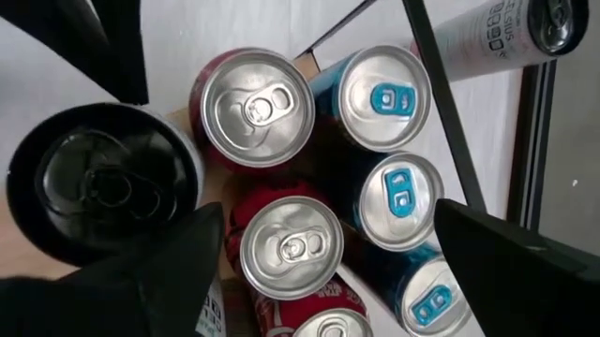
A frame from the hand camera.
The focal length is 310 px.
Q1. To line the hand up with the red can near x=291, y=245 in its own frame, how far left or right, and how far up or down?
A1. left by 1.5 centimeters / down by 3.6 centimeters

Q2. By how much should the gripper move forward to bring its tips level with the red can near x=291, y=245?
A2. roughly 3.5 centimeters

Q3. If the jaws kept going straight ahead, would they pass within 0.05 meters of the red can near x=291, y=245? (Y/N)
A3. Y

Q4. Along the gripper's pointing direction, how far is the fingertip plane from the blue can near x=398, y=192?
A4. roughly 4.7 centimeters

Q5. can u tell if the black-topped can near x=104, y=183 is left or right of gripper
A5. left

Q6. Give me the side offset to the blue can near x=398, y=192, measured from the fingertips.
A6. right by 4.0 centimeters

